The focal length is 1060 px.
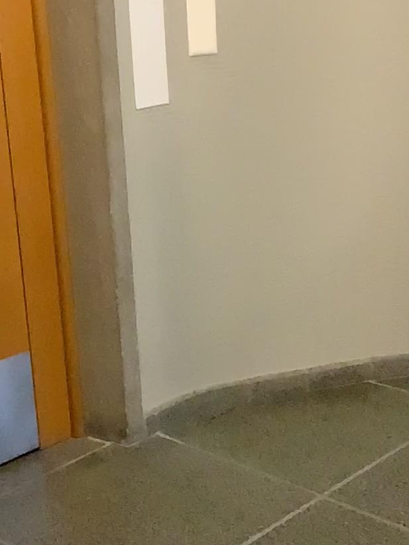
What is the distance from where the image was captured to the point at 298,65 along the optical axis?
10.5 ft

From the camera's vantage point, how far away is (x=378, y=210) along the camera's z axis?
11.1 feet

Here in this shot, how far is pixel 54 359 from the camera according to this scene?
120 inches

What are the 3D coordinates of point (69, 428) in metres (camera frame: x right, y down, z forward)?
(-0.40, 0.46, 3.09)

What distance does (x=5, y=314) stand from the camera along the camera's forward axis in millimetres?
2984

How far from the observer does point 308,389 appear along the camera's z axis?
3413 millimetres

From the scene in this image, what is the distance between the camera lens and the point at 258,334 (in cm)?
338

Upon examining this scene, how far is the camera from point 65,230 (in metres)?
2.95

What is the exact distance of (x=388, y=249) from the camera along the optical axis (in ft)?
11.3

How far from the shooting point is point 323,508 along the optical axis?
271 centimetres

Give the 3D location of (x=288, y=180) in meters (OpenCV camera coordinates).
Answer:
(0.26, -0.28, 3.27)

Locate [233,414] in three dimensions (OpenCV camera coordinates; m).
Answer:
(0.09, 0.44, 3.27)
